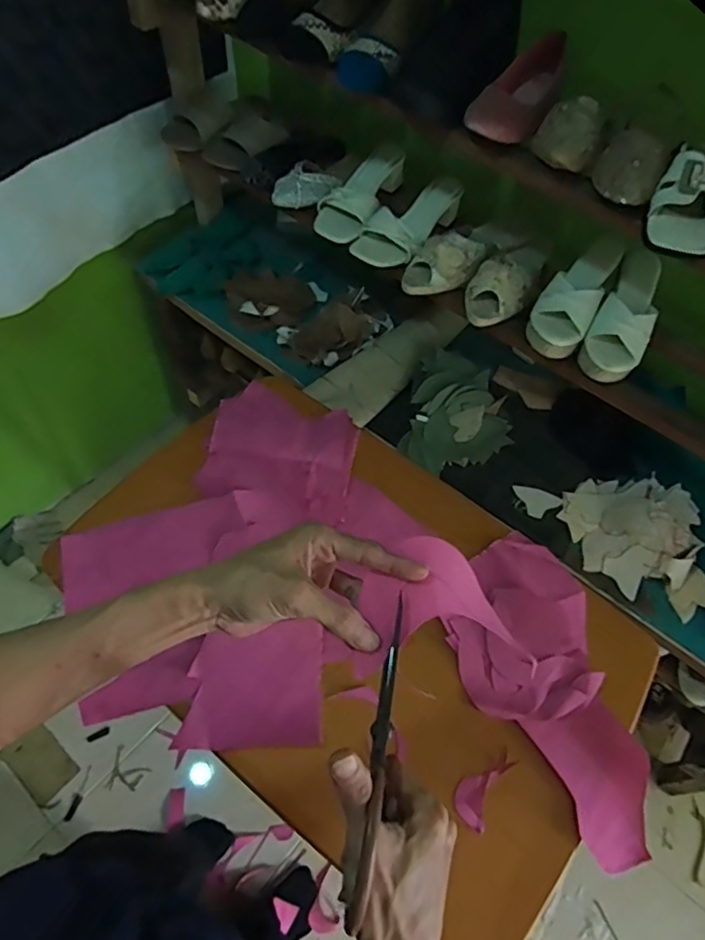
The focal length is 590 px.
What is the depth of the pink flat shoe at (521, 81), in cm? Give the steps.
Opposite edges: (469, 131), (566, 34)
Real size across the line of sight ~ 17.4 cm
Apparent size = sqrt((566 - 469)**2 + (131 - 34)**2) = 137 px
Distance = focal length * real size / apparent size = 590 * 17.4 / 137 = 74.9 cm
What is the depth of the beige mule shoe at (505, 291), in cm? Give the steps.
Opposite edges: (530, 246), (476, 327)
Real size across the line of sight ~ 15.4 cm
Apparent size = sqrt((530 - 476)**2 + (327 - 246)**2) = 97 px
Distance = focal length * real size / apparent size = 590 * 15.4 / 97 = 93.7 cm
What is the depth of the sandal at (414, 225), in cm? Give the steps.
Opposite edges: (364, 262), (454, 180)
Real size across the line of sight ~ 20.4 cm
Apparent size = sqrt((454 - 364)**2 + (262 - 180)**2) = 122 px
Distance = focal length * real size / apparent size = 590 * 20.4 / 122 = 98.7 cm
